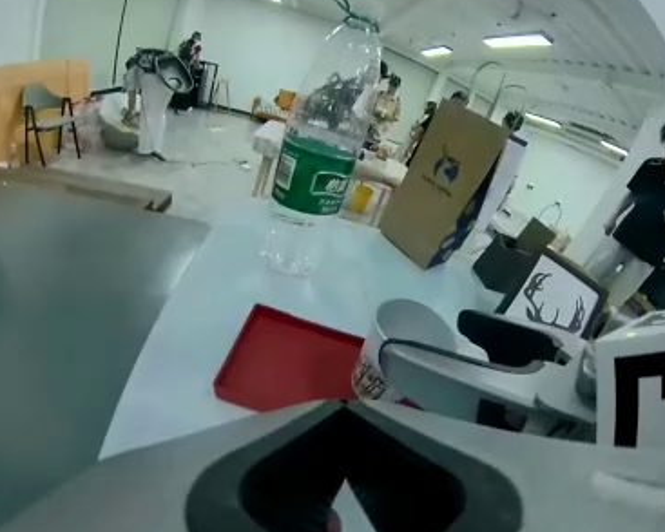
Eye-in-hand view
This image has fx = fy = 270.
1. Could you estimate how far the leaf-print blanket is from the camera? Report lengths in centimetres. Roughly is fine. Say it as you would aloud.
no leaf-print blanket visible
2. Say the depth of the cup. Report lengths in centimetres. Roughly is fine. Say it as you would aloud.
twenty-three centimetres
